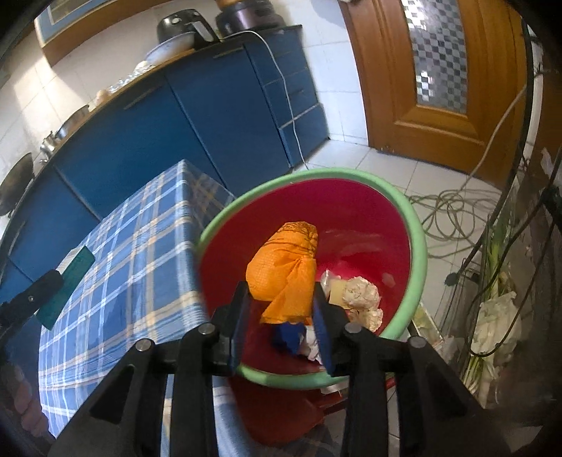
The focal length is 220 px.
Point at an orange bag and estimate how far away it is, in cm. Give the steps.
Location: (281, 270)
Opposite edges: (246, 270), (315, 274)
Apparent span = sqrt((315 - 246)**2 + (274 - 270)**2) = 69 px
True span ~ 3.9 cm
Distance = focal length * true span / apparent span = 220 * 3.9 / 69 = 12.4 cm
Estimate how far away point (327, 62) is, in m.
0.869
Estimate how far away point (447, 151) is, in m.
0.768
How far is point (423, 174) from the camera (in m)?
0.884
